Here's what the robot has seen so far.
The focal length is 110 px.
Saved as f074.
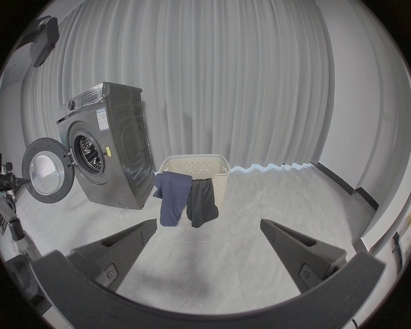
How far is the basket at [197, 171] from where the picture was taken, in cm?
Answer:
79.9 cm
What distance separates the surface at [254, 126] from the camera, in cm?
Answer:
98.7 cm
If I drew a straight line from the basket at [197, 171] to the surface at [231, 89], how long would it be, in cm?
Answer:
75.7 cm
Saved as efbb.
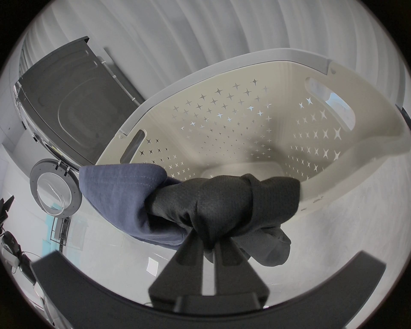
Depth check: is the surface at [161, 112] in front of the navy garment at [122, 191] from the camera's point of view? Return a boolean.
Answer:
false
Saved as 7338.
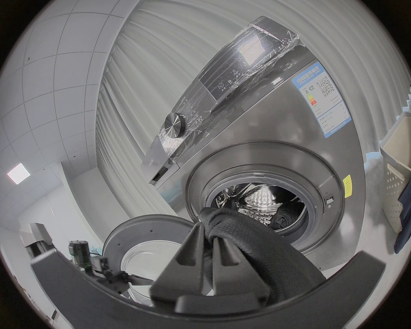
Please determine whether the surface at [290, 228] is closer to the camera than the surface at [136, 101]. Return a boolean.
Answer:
true
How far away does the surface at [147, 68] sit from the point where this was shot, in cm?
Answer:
77.5 cm
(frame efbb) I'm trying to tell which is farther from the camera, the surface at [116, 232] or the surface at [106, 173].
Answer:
the surface at [116, 232]
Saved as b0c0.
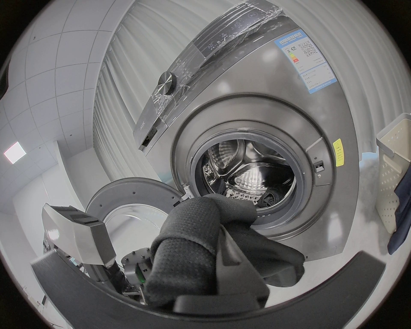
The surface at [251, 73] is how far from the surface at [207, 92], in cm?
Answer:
9.2 cm
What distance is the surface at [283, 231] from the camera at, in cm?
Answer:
26.6 cm
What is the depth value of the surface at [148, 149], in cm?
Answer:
38.9 cm
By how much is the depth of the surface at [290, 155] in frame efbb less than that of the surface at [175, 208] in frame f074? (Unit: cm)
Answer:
29.7 cm
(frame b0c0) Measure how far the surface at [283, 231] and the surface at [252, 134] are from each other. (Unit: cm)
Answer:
30.9 cm
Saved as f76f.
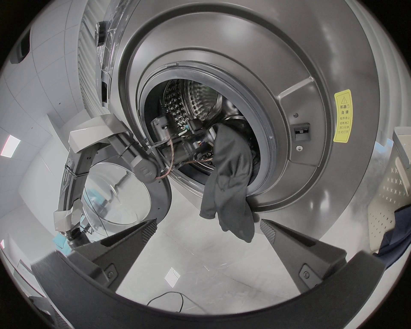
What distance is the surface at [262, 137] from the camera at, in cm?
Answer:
12.8 cm
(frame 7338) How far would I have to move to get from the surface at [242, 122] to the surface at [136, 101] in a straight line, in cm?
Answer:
127.0 cm
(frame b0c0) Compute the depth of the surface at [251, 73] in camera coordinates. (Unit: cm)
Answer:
15.2 cm
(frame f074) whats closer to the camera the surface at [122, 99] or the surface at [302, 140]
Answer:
the surface at [122, 99]
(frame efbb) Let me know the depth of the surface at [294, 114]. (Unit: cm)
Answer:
18.2 cm
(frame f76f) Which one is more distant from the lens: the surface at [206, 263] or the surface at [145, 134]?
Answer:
the surface at [206, 263]
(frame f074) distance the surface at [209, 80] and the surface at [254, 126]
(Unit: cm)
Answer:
58.2 cm
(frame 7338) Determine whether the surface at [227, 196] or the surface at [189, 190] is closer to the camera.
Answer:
the surface at [189, 190]
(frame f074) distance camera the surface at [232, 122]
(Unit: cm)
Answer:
98.8 cm
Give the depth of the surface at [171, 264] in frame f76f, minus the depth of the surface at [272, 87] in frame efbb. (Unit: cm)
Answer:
29.9 cm
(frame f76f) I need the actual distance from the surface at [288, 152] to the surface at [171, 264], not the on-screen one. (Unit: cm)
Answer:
74.4 cm
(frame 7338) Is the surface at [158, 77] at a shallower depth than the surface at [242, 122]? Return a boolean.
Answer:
false
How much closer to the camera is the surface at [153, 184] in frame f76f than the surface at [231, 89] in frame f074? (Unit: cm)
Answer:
47.4 cm
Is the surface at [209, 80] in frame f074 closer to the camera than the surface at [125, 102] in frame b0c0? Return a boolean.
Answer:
true
